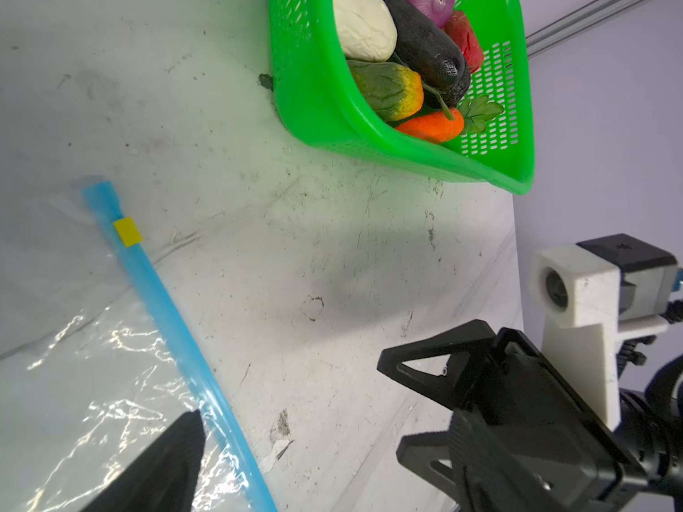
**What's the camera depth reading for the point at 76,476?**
Its depth is about 144mm.

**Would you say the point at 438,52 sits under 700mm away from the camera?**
yes

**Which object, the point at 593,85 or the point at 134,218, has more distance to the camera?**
My answer is the point at 593,85.

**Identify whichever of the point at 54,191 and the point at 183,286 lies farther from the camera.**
I think the point at 183,286.

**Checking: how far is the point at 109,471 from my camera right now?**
It's roughly 153mm from the lens.

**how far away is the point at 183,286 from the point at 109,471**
Best guess: 96mm.

